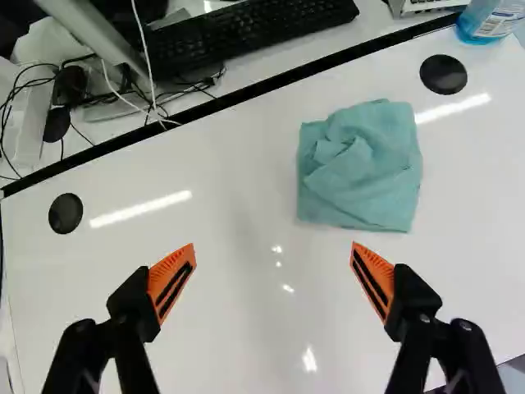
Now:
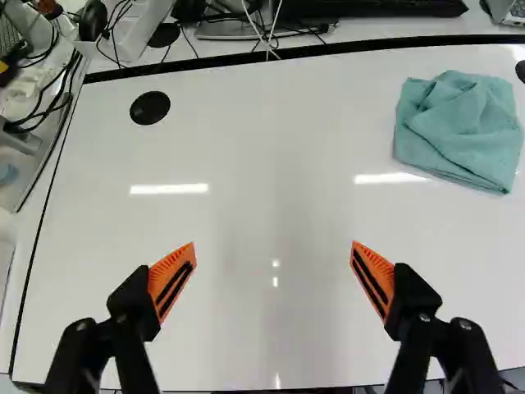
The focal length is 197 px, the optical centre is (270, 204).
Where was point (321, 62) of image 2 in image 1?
[215, 122]
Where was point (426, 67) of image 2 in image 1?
[322, 100]
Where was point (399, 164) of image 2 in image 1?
[304, 223]
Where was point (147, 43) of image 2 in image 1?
[42, 139]
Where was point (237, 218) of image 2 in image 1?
[169, 313]
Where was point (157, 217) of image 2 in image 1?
hidden
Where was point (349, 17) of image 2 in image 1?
[236, 57]
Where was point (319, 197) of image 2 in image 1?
[237, 276]
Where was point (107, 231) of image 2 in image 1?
hidden
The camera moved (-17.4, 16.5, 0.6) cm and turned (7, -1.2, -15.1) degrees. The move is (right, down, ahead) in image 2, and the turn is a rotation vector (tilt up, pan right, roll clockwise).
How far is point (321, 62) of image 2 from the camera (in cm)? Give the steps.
Same point in image 1: (215, 122)
Lens distortion: small
Corrected for the turn = (215, 122) rotated by (-7, 1.2, 15.1) degrees = (241, 139)
Shift in x = 241 - 321 = -80 px
Pixels from centre = 241 - 270 = -29 px
Depth = (focal length * move right - pixels from centre * move ahead) / shift = (197 * (-17.4) - (-29) * 0.6) / (-80) = (-3427.8 - (-17.4)) / (-80) = -3410.4 / (-80) = 42.6 cm
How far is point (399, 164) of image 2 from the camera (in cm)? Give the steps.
Same point in image 1: (304, 223)
Lens distortion: small
Corrected for the turn = (304, 223) rotated by (-7, 1.2, 15.1) degrees = (300, 257)
Shift in x = 300 - 399 = -99 px
Pixels from centre = 300 - 270 = 30 px
Depth = (focal length * move right - pixels from centre * move ahead) / shift = (197 * (-17.4) - 30 * 0.6) / (-99) = (-3427.8 - 18) / (-99) = -3445.8 / (-99) = 34.8 cm
